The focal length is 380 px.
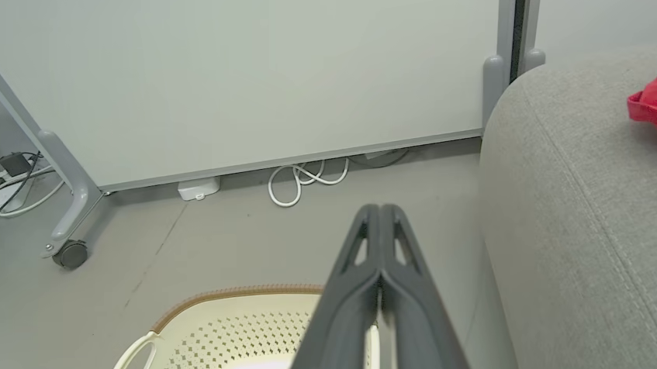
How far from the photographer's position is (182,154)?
90.9cm

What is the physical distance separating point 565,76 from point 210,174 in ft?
2.550

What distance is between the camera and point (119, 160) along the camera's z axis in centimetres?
93.0

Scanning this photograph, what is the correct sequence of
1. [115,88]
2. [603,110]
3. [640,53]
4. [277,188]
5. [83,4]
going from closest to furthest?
[603,110] < [640,53] < [83,4] < [115,88] < [277,188]

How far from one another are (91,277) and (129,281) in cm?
10.2

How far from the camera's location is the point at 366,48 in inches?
28.29

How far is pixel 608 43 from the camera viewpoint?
0.659 metres

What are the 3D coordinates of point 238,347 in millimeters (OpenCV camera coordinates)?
(-132, 241, 572)

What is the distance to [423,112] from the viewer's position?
0.794 meters

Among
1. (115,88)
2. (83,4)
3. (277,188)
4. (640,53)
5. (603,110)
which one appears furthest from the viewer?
(277,188)

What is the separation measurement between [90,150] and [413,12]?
2.499 ft

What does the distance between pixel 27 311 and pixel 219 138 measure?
0.518 meters

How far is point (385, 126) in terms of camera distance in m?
0.823

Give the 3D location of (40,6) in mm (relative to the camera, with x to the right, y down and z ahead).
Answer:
(-501, -311, 720)

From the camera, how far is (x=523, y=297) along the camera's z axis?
1.105 ft

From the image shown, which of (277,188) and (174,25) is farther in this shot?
(277,188)

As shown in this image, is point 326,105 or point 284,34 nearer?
point 284,34

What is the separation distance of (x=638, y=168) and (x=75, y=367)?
2.800 feet

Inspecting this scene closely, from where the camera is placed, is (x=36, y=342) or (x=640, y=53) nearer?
(x=640, y=53)

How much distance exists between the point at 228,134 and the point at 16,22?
1.340ft

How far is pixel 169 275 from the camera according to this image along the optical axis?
80.3 centimetres

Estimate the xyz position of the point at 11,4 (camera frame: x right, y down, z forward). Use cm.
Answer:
(-55.3, -31.5, 72.1)

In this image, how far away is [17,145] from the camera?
1553 mm
